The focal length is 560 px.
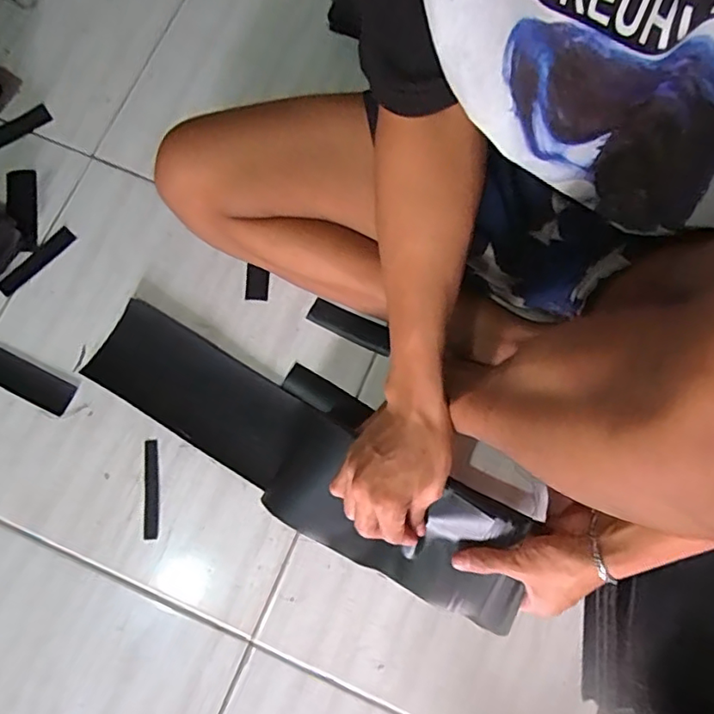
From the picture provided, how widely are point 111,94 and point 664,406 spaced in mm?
717

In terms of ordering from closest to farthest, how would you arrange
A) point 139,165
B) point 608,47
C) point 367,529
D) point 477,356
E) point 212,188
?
point 608,47 → point 367,529 → point 212,188 → point 477,356 → point 139,165

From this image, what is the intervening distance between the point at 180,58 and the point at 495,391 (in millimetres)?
588

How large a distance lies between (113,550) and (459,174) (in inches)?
19.09

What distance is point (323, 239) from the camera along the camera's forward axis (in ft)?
1.764

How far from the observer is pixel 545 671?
0.539 meters

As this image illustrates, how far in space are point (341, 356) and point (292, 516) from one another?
0.584ft

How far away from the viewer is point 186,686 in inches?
21.35

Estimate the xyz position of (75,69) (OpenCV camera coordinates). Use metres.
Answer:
(-0.343, -0.350, 0.680)

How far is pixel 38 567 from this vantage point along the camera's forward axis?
556mm

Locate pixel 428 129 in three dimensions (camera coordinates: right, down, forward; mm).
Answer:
(50, -160, 392)

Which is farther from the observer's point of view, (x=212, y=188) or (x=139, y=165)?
(x=139, y=165)

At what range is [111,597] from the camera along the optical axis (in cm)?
55.3

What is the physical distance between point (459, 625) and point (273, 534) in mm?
205

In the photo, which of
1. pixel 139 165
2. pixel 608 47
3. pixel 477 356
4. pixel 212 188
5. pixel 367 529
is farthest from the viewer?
pixel 139 165

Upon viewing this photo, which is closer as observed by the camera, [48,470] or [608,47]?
[608,47]

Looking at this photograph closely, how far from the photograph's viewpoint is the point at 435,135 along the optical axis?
0.392 metres

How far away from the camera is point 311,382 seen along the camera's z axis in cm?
60.0

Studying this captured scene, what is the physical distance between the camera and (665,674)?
19.94 inches

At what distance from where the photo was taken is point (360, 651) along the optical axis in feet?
1.787

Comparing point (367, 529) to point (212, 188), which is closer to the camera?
point (367, 529)

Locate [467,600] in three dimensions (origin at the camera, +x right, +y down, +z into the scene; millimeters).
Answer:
(98, 217, 497)

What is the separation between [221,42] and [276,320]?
1.175ft
